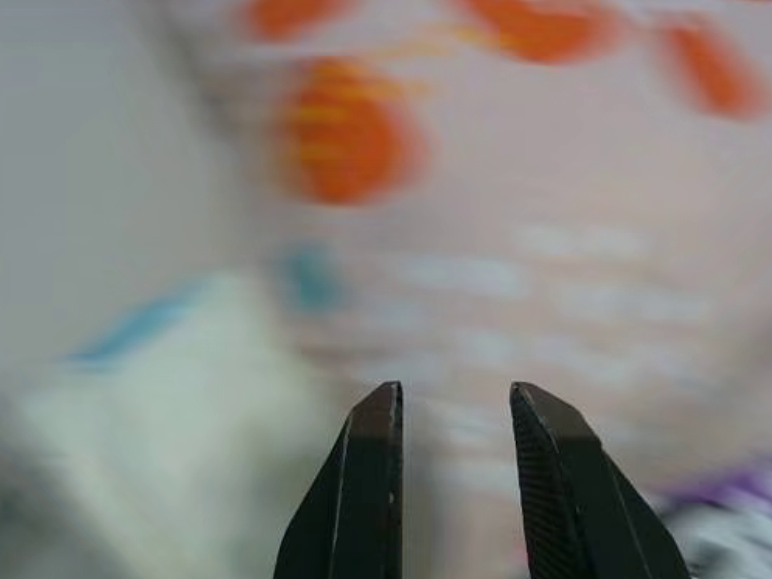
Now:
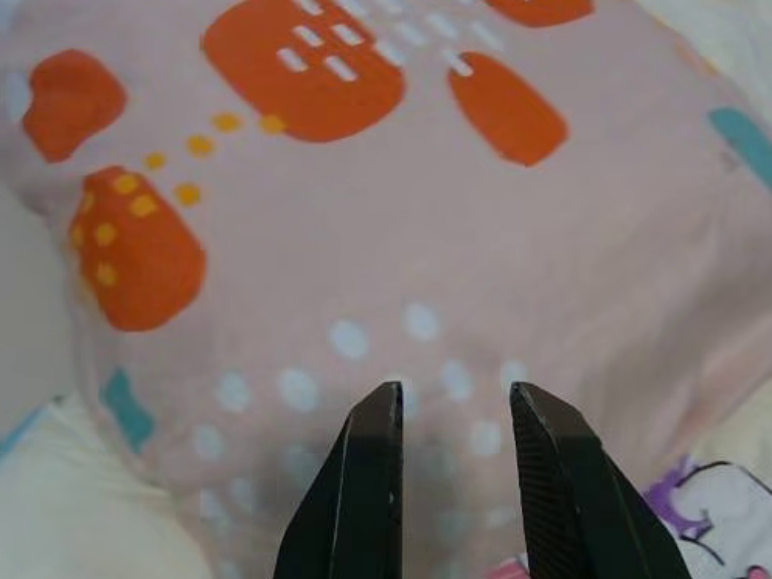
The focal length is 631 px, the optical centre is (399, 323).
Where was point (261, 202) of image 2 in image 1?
[489, 108]
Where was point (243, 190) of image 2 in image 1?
[472, 94]
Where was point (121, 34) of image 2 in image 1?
out of view
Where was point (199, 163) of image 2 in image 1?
[431, 64]
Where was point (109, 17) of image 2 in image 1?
out of view
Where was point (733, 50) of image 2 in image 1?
out of view
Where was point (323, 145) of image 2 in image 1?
[550, 67]
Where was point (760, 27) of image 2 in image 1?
out of view
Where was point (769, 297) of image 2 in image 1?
out of view
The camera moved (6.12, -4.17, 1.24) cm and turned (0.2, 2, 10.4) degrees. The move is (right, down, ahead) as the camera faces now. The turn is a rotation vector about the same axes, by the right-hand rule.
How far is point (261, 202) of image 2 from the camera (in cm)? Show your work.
Same point in image 1: (489, 108)
Lens distortion: small
Corrected for the turn = (489, 108) rotated by (-0.2, -2, -10.4) degrees = (427, 100)
Parallax in x = 427 - 261 = 166 px
Pixels from centre = 427 - 399 = 28 px
Depth = (focal length * move right - pixels from centre * move ahead) / parallax = (631 * 6.12 - 28 * 1.24) / 166 = (3861.72 - 34.72) / 166 = 3827 / 166 = 23.1 cm
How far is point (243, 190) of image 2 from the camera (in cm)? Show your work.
Same point in image 1: (472, 94)
Lens distortion: small
Corrected for the turn = (472, 94) rotated by (-0.2, -2, -10.4) degrees = (408, 90)
Parallax in x = 408 - 243 = 165 px
Pixels from centre = 408 - 399 = 9 px
Depth = (focal length * move right - pixels from centre * move ahead) / parallax = (631 * 6.12 - 9 * 1.24) / 165 = (3861.72 - 11.16) / 165 = 3850.56 / 165 = 23.3 cm
